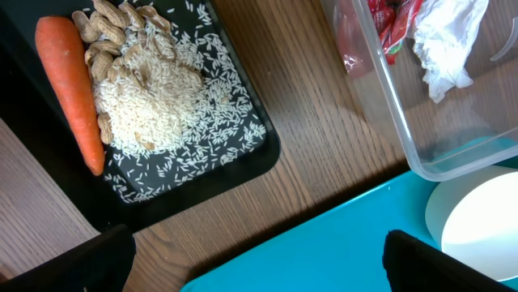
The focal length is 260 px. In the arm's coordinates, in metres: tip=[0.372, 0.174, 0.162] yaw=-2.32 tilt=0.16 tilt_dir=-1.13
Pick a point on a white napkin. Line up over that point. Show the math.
White napkin: pixel (448, 19)
Going straight down, the gripper lands at: (249, 129)
Error right in the picture ~ 0.155 m
Error up in the picture ~ 0.096 m
Picture right, in the arm's axes = (cos(yaw), sin(yaw)) = (cos(-2.32), sin(-2.32)) = (-0.681, -0.732)
Picture up, in the arm's axes = (-sin(yaw), cos(yaw)) = (0.732, -0.681)
Move = error right * picture right + error up * picture up = 0.155 * (-0.681, -0.732) + 0.096 * (0.732, -0.681) = (-0.035, -0.179) m
Goal = tip + move = (0.372, 0.174) + (-0.035, -0.179) = (0.337, -0.005) m
Distance to move = sqrt((-0.035)**2 + (-0.179)**2) = 0.182 m
Already lined up (within 0.02 m)? 0.182 >= 0.02, so no
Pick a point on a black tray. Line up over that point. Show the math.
Black tray: pixel (31, 113)
Going straight down, the gripper lands at: (249, 129)
Error right in the picture ~ -0.188 m
Error up in the picture ~ 0.019 m
Picture right, in the arm's axes = (cos(yaw), sin(yaw)) = (cos(-2.32), sin(-2.32)) = (-0.681, -0.732)
Picture up, in the arm's axes = (-sin(yaw), cos(yaw)) = (0.732, -0.681)
Move = error right * picture right + error up * picture up = -0.188 * (-0.681, -0.732) + 0.019 * (0.732, -0.681) = (0.142, 0.125) m
Goal = tip + move = (0.372, 0.174) + (0.142, 0.125) = (0.514, 0.299) m
Distance to move = sqrt(0.142**2 + 0.125**2) = 0.189 m
Already lined up (within 0.02 m)? 0.189 >= 0.02, so no
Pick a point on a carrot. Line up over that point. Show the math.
Carrot: pixel (60, 48)
Going straight down, the gripper lands at: (249, 129)
Error right in the picture ~ -0.145 m
Error up in the picture ~ 0.071 m
Picture right, in the arm's axes = (cos(yaw), sin(yaw)) = (cos(-2.32), sin(-2.32)) = (-0.681, -0.732)
Picture up, in the arm's axes = (-sin(yaw), cos(yaw)) = (0.732, -0.681)
Move = error right * picture right + error up * picture up = -0.145 * (-0.681, -0.732) + 0.071 * (0.732, -0.681) = (0.151, 0.058) m
Goal = tip + move = (0.372, 0.174) + (0.151, 0.058) = (0.523, 0.232) m
Distance to move = sqrt(0.151**2 + 0.058**2) = 0.162 m
Already lined up (within 0.02 m)? 0.162 >= 0.02, so no
